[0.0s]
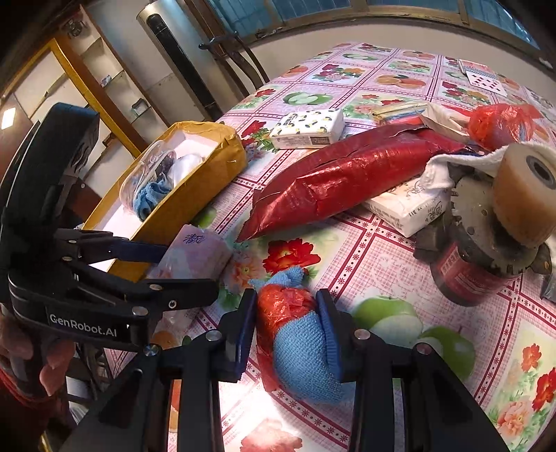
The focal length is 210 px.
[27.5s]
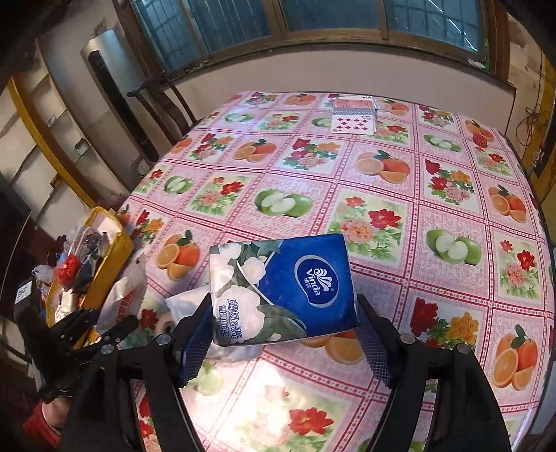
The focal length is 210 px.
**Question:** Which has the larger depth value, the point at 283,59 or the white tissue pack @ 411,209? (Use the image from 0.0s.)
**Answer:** the point at 283,59

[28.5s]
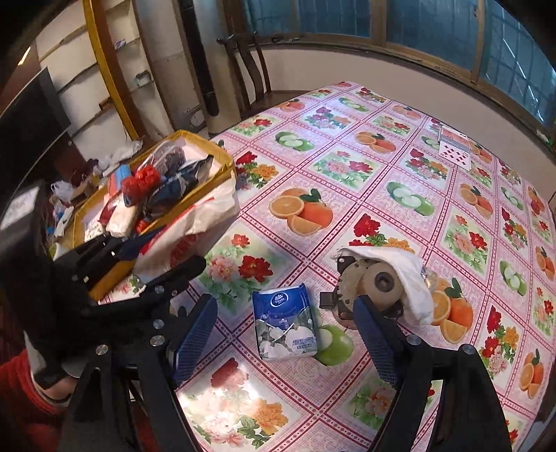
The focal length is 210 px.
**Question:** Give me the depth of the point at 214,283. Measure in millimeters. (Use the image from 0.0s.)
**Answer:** approximately 134mm

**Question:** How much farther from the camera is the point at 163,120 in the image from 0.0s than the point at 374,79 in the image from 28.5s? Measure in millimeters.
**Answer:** 520mm

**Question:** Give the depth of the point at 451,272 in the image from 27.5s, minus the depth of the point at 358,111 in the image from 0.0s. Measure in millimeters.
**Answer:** -36mm

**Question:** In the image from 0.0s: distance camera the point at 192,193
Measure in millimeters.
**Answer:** approximately 200mm

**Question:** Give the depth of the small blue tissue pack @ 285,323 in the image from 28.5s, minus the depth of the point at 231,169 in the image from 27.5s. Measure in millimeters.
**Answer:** -190mm

